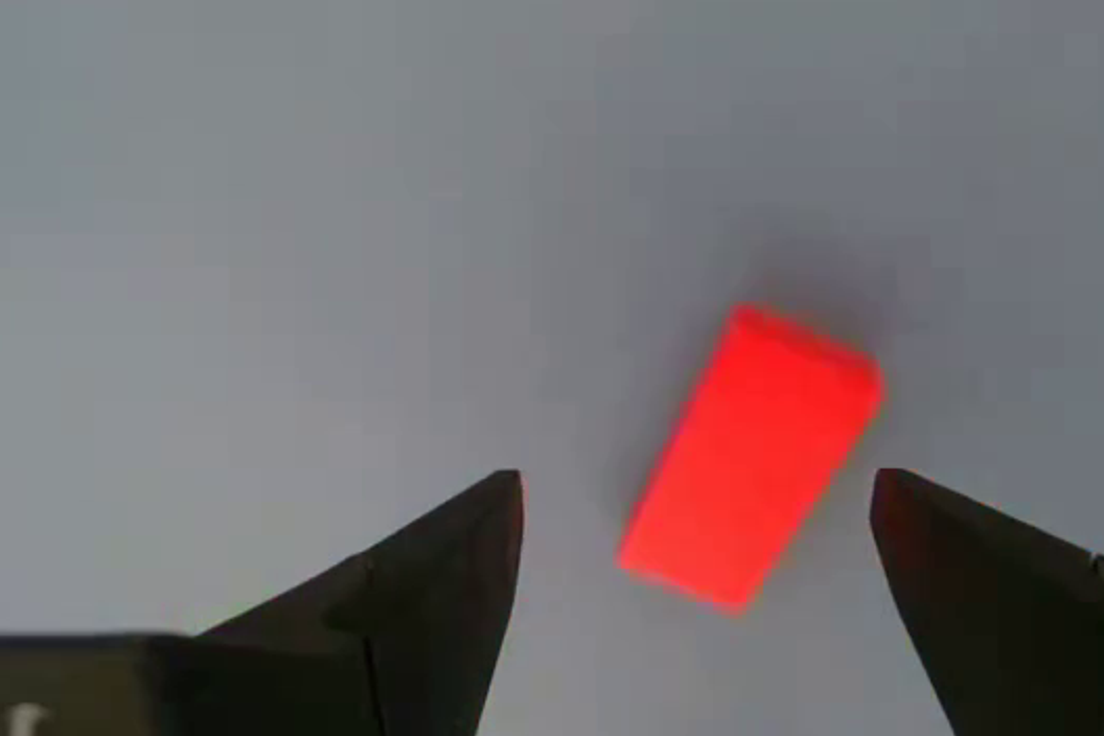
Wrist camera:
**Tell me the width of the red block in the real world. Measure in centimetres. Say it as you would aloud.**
Three centimetres

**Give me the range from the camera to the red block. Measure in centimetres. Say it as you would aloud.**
Thirteen centimetres

